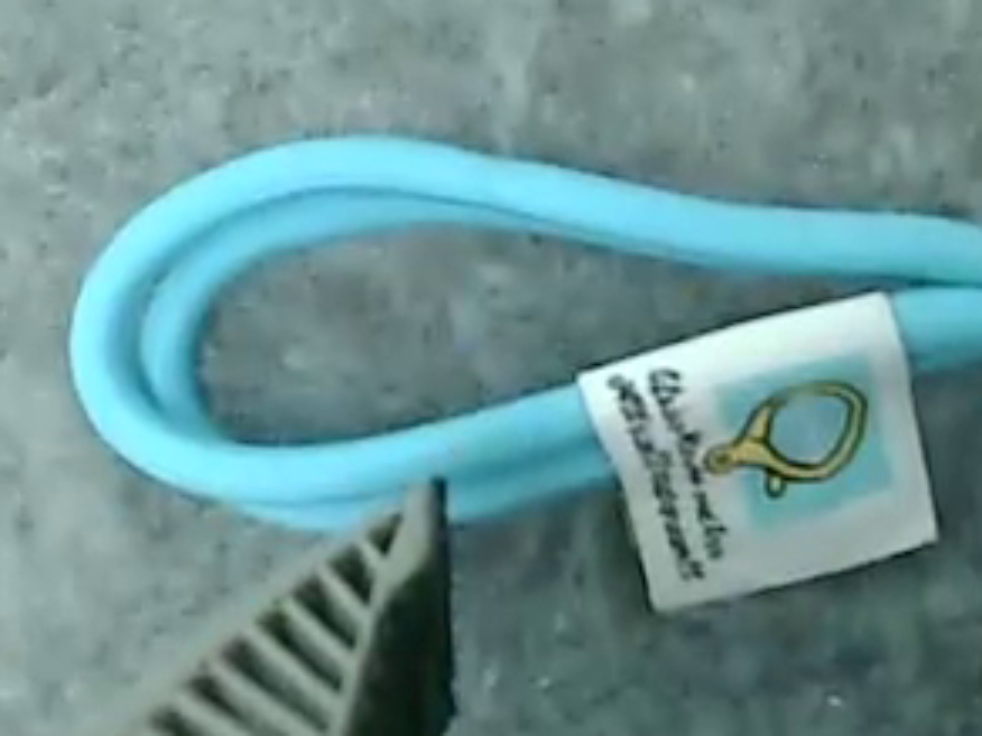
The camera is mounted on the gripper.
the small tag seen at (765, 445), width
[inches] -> Around 1.1 in, I'd say.
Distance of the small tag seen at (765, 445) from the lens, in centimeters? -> Looks like 14.4 cm.
